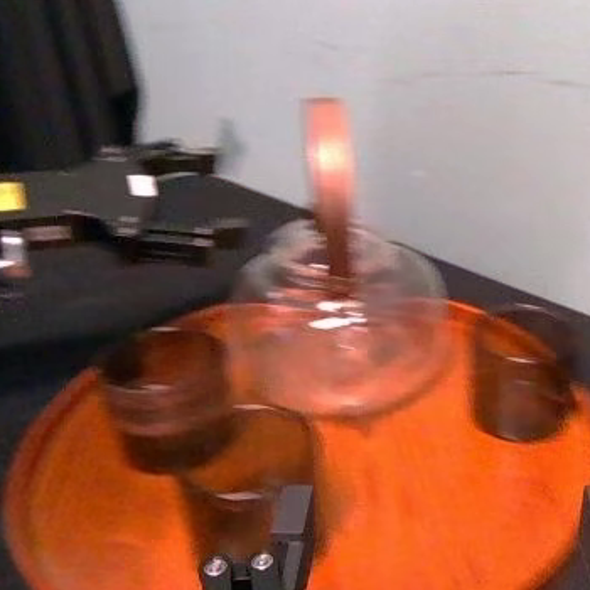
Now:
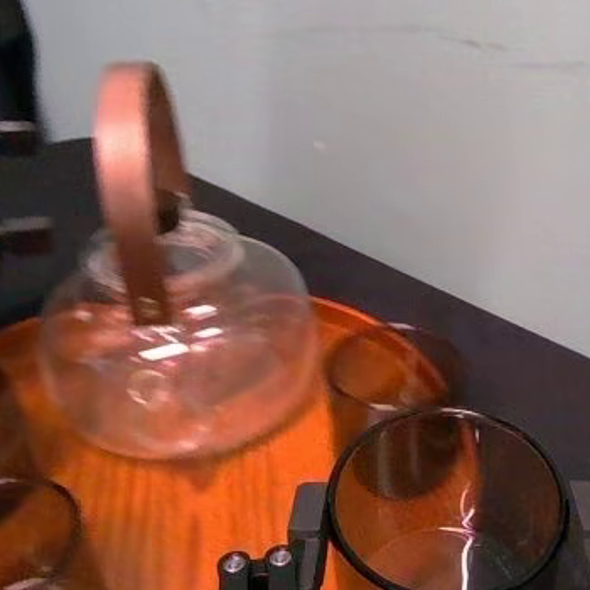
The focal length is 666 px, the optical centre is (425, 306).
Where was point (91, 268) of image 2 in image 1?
[276, 259]
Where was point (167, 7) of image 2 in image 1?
[278, 59]
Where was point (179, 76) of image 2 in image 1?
[284, 117]
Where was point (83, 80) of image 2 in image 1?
[186, 123]
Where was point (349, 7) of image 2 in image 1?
[453, 56]
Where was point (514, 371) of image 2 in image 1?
out of view
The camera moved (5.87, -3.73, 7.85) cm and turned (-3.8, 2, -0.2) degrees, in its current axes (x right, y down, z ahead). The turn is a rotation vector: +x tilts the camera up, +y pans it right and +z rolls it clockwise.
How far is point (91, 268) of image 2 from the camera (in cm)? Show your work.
In image 1: (276, 259)
Lens distortion: small
Without the rotation = (276, 259) rotated by (3.8, -2, 0.2) degrees = (250, 213)
Parallax in x = 250 - 91 = 159 px
Pixels from centre = 250 - 425 = -175 px
Depth = (focal length * move right - pixels from centre * move ahead) / parallax = (666 * 5.87 - (-175) * 7.85) / 159 = (3909.42 - (-1373.75)) / 159 = 5283.17 / 159 = 33.2 cm
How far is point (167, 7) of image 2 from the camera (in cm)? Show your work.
In image 1: (278, 59)
Lens distortion: small
Without the rotation = (278, 59) rotated by (3.8, -2, 0.2) degrees = (250, 4)
Parallax in x = 250 - 167 = 83 px
Pixels from centre = 250 - 425 = -175 px
Depth = (focal length * move right - pixels from centre * move ahead) / parallax = (666 * 5.87 - (-175) * 7.85) / 83 = (3909.42 - (-1373.75)) / 83 = 5283.17 / 83 = 63.7 cm
